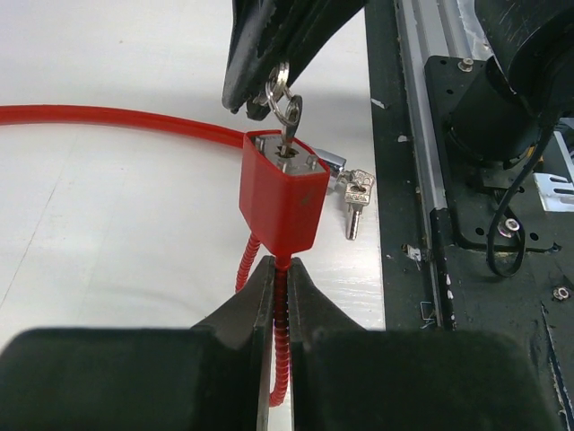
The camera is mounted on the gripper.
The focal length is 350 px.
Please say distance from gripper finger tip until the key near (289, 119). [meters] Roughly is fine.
Right now, the key near (289, 119) is 0.06 meters from the gripper tips.

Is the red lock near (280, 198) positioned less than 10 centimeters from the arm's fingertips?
yes

